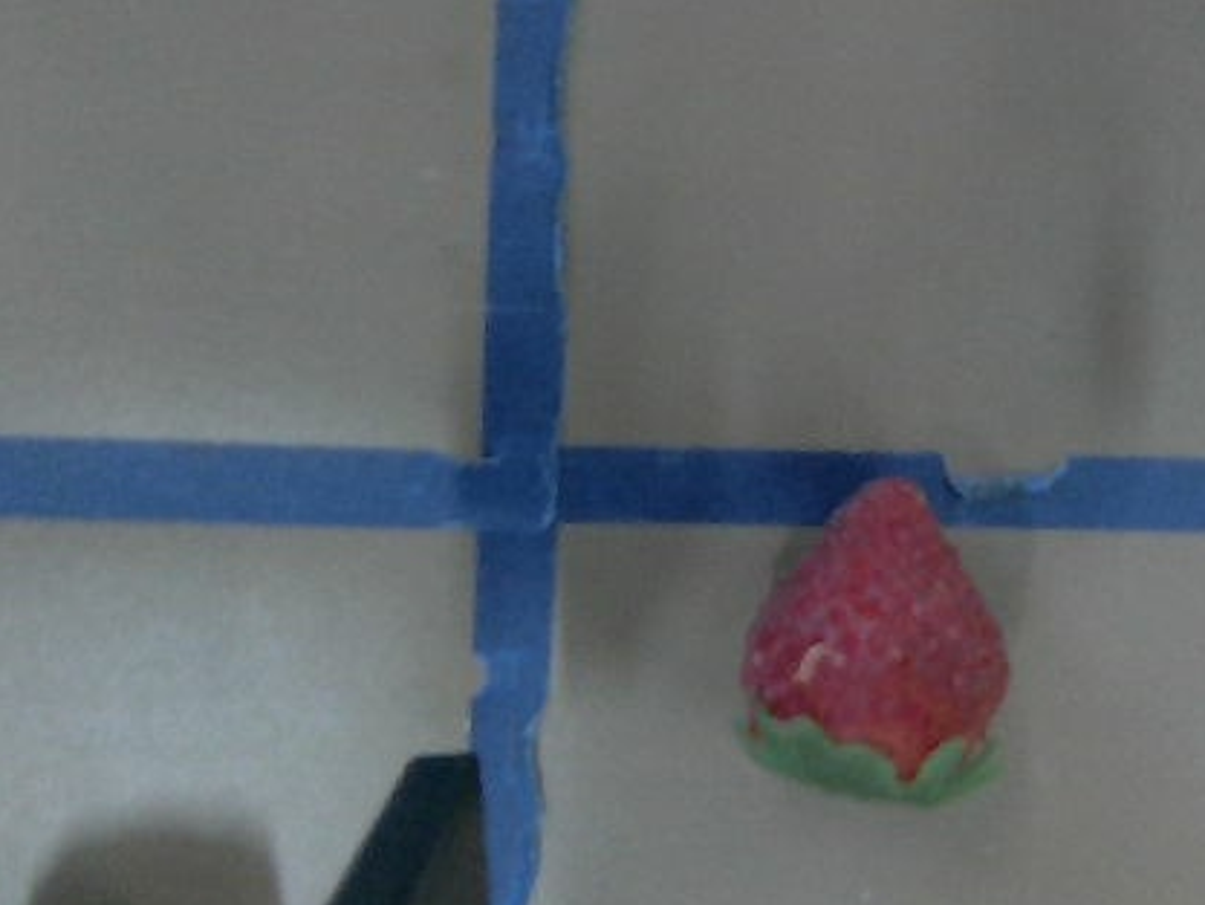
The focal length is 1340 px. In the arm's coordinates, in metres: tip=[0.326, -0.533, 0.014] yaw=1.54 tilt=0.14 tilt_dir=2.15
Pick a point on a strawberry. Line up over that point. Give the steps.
Strawberry: at (877, 660)
Spot straight below the gripper: (883, 780)
Gap right in the image ≈ -0.003 m
Gap up in the image ≈ 0.019 m
Image right, in the arm's axes = (cos(yaw), sin(yaw)) = (cos(1.54), sin(1.54)) = (0.031, 1.000)
Image up, in the arm's axes = (-sin(yaw), cos(yaw)) = (-1.000, 0.031)
Move = gap right × image right + gap up × image up = -0.003 × (0.031, 1.000) + 0.019 × (-1.000, 0.031) = (-0.019, -0.002) m
New position = tip + move = (0.326, -0.533) + (-0.019, -0.002) = (0.307, -0.535) m
Length of the move = √((-0.019)² + (-0.002)²) = 0.019 m
Lined up before the move (within 0.02 m)? 0.019 < 0.02, so yes
